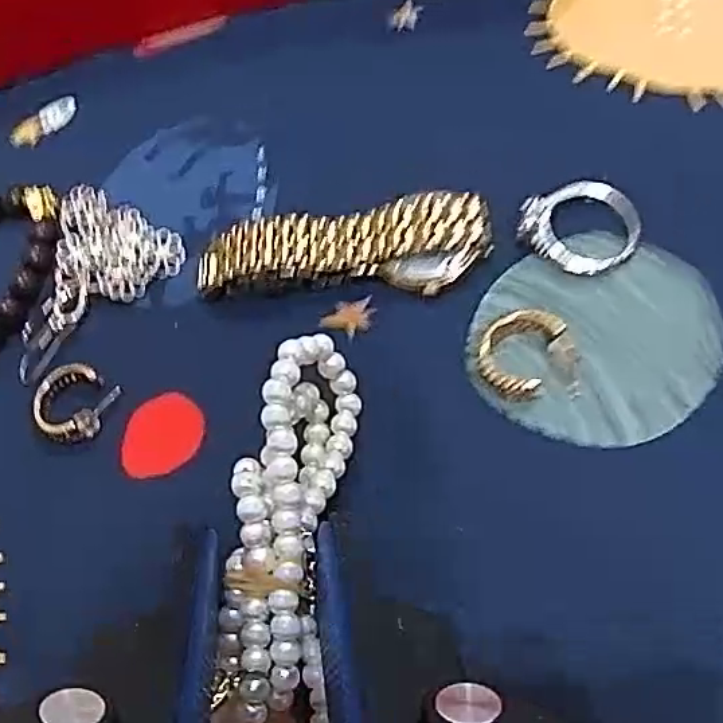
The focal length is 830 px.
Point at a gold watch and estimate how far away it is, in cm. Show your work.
Location: (347, 247)
Edge pixels: (208, 245), (492, 241)
Size in pixels = sqrt((492 - 208)**2 + (245 - 241)**2) = 284 px
Actual size ~ 6.2 cm
Depth = focal length * actual size / size in pixels = 830 * 6.2 / 284 = 18.1 cm
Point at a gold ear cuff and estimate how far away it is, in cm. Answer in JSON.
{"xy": [519, 348], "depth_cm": 15.3}
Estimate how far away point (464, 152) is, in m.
0.18
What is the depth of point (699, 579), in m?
0.12
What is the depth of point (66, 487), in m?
0.17
